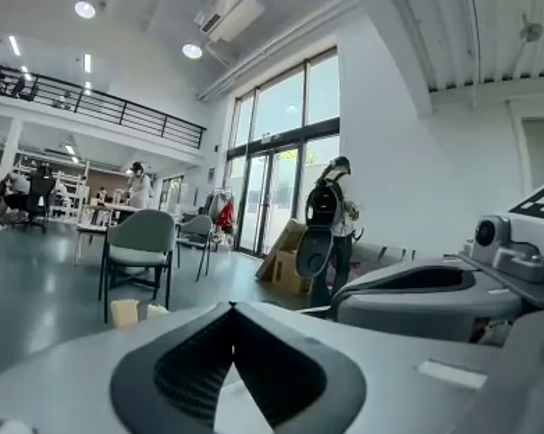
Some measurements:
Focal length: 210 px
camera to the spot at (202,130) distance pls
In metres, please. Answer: roughly 6.289 m
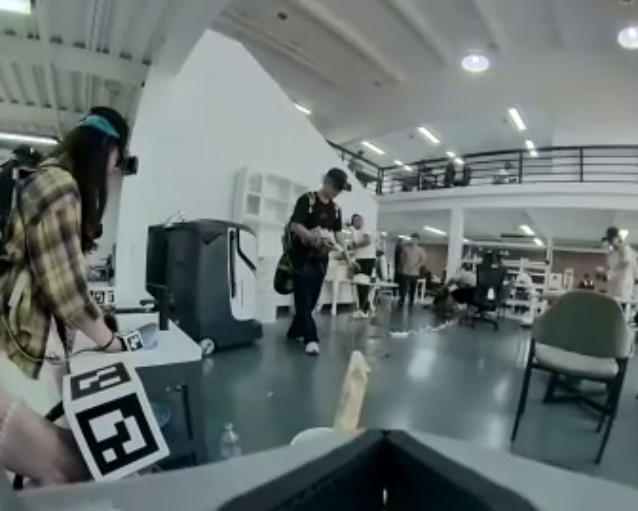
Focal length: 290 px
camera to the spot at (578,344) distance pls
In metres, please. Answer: roughly 0.836 m
